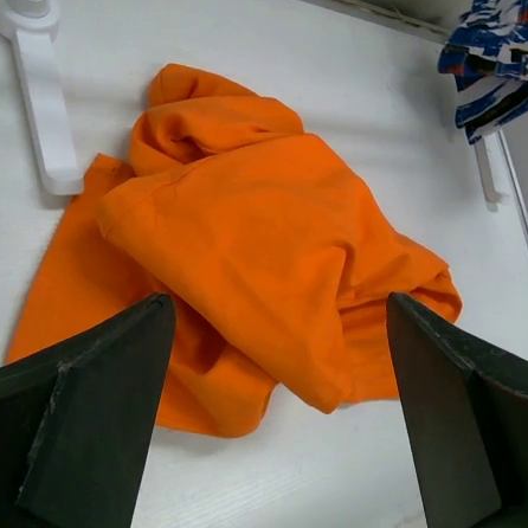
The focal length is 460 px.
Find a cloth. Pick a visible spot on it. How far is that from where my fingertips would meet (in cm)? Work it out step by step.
Where the fingertips would meet: pixel (278, 301), depth ≈ 14.9 cm
Cloth: pixel (234, 214), depth ≈ 39.4 cm
Ahead = object depth - fingertip depth = 39.4 - 14.9 = 24.5 cm
Right of the fingertips ≈ -4.7 cm
Down from the fingertips ≈ -4.7 cm
Distance = √(ahead² + right² + down²) = √(24.5² + (-4.7)² + (-4.7)²) = 25.4 cm
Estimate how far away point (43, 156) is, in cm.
40.2
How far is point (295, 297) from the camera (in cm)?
38.9
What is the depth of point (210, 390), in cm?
37.1
